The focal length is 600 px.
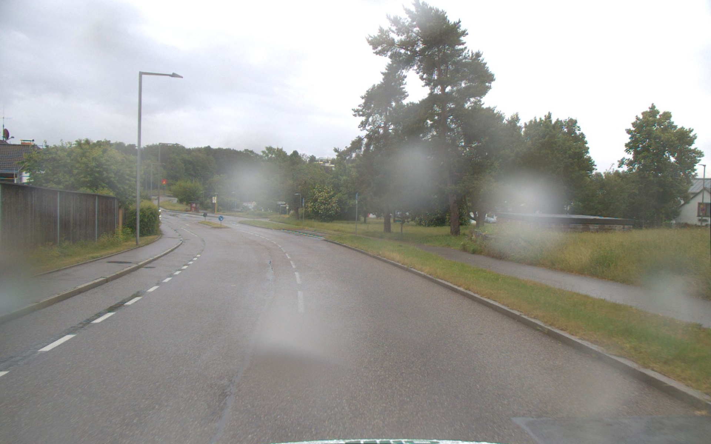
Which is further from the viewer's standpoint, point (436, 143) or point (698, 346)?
point (436, 143)

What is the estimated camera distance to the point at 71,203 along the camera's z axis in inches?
918

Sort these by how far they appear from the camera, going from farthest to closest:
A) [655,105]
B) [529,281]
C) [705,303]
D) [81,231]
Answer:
1. [655,105]
2. [81,231]
3. [529,281]
4. [705,303]

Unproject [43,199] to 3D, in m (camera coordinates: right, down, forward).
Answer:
(-10.83, -0.60, 20.34)

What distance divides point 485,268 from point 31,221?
1460 cm

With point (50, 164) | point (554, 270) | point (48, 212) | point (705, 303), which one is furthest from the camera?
point (50, 164)

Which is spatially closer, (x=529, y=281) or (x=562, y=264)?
(x=529, y=281)

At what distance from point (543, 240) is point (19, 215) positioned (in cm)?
1742

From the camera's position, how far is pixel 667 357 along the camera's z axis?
20.5 ft

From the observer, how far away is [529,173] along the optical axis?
45.9 meters

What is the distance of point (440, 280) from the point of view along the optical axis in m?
14.6

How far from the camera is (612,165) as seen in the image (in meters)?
45.2

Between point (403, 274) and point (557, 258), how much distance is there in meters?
5.30

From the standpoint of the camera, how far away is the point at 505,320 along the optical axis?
9.39 metres

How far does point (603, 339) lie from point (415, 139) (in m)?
35.3

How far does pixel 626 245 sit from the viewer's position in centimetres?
1736

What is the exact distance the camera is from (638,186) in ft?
148

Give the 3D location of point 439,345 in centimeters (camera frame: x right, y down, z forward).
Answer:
(98, 152, 754)

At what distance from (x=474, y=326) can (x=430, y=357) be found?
2243 mm

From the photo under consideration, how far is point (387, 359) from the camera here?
266 inches

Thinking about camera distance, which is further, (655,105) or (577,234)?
(655,105)

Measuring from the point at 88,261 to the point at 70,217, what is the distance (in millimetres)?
4863

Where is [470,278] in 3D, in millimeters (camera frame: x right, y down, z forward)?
(2424, 1274, 13266)
